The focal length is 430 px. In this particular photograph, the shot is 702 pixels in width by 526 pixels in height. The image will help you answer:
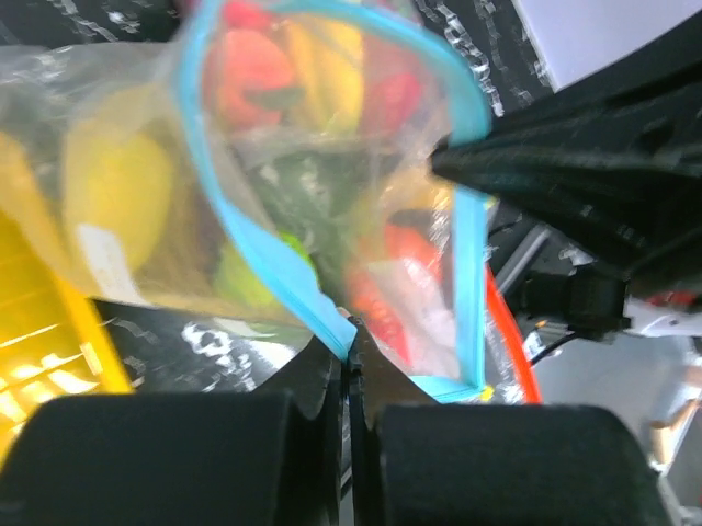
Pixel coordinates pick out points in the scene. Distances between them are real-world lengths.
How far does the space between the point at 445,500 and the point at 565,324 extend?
0.55 m

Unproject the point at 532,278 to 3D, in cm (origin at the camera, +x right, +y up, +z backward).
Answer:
(23.7, -1.6, -56.1)

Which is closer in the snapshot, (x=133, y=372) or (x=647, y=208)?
(x=647, y=208)

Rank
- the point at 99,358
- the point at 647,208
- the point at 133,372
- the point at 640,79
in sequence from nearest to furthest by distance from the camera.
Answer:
1. the point at 640,79
2. the point at 647,208
3. the point at 99,358
4. the point at 133,372

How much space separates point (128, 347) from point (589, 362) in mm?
643

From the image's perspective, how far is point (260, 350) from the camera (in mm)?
399

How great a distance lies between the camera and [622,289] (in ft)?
1.45

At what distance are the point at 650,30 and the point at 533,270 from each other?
0.34 m

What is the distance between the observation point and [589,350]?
663 mm

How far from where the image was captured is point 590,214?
146mm

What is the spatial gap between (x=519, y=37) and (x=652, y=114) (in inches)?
21.84

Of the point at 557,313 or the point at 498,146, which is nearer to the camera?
the point at 498,146

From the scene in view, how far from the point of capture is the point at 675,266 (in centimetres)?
12.8

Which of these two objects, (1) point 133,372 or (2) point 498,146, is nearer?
(2) point 498,146

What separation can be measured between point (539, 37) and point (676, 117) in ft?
1.94

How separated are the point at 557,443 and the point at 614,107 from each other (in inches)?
4.71

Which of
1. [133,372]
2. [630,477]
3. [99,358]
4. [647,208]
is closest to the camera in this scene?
[630,477]

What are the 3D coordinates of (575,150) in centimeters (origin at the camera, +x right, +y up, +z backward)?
(6.4, 3.4, -12.2)

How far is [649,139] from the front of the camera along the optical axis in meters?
0.10

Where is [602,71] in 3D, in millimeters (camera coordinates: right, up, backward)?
(74, 58, -126)

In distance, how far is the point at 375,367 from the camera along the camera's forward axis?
95 mm

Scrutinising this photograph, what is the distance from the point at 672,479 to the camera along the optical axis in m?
0.80

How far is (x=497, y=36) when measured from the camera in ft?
1.79
